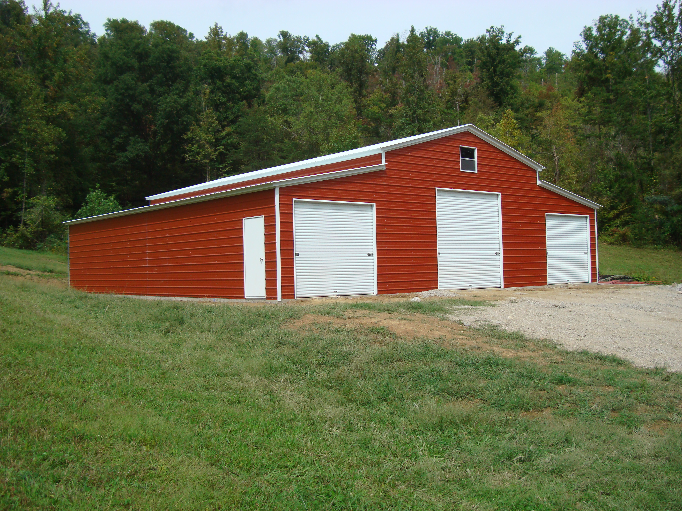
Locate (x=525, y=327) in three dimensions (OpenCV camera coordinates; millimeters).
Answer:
(3028, 1190, 8719)

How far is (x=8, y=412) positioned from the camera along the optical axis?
3988 mm

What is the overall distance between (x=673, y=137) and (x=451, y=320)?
31.5 metres

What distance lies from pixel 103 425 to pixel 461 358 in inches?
168

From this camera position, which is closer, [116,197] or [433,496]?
[433,496]

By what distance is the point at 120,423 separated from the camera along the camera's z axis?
4.15 m

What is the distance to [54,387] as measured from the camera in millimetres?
4750

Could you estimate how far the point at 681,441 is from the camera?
178 inches

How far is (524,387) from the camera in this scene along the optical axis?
5.88 metres

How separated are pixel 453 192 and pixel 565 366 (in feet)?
34.1

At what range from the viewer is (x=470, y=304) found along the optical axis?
36.7 ft

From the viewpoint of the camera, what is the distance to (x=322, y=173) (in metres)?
14.3

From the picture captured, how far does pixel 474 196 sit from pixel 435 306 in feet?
24.8

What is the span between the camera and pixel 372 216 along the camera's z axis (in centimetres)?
1431

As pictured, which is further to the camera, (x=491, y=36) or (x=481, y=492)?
(x=491, y=36)

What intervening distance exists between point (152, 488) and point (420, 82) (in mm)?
41289

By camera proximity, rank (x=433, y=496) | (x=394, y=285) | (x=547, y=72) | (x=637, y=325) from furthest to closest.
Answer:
(x=547, y=72) > (x=394, y=285) > (x=637, y=325) > (x=433, y=496)

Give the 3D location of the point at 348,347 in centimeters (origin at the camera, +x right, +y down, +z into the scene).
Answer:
(10, 124, 715)

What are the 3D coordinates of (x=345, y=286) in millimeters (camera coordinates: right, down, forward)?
(108, 790, 13688)

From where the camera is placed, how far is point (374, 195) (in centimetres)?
1439

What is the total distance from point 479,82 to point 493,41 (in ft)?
11.6

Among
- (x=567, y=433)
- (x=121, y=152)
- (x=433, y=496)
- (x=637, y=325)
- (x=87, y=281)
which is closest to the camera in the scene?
(x=433, y=496)

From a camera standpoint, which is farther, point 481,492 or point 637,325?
point 637,325
